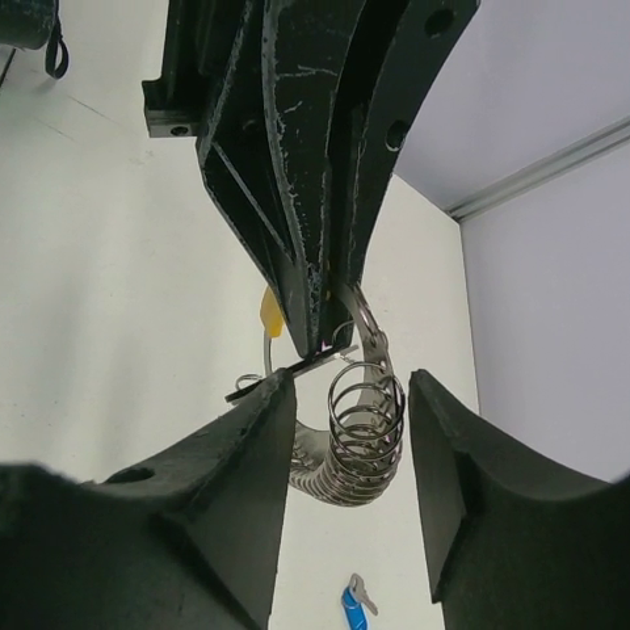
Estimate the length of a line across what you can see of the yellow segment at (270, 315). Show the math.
Real size ≈ 1.9 cm
Endpoints: (263, 297), (279, 336)
Apparent size = sqrt((279 - 263)^2 + (336 - 297)^2) = 42 px
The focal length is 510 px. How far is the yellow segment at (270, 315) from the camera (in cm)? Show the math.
Distance = focal length * real size / apparent size = 510 * 1.9 / 42 = 23.1 cm
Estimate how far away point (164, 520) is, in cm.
4.8
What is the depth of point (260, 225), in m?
0.186
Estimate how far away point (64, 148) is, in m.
0.425
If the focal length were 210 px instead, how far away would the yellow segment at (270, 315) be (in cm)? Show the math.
Distance = focal length * real size / apparent size = 210 * 1.9 / 42 = 9.5 cm
